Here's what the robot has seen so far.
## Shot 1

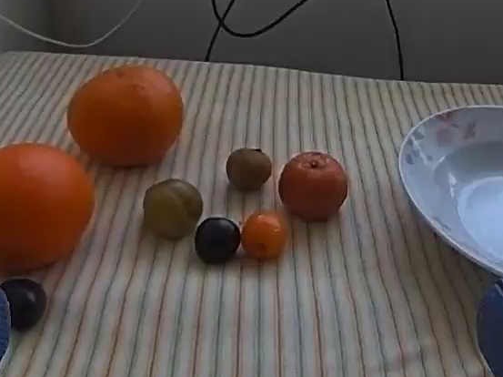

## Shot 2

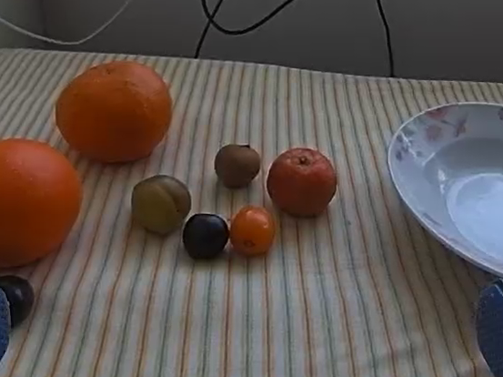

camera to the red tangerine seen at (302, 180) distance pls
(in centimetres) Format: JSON {"value_cm": 30.6}
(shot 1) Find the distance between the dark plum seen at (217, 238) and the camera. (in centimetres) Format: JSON {"value_cm": 28.5}
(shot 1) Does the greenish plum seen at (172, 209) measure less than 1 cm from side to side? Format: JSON {"value": false}
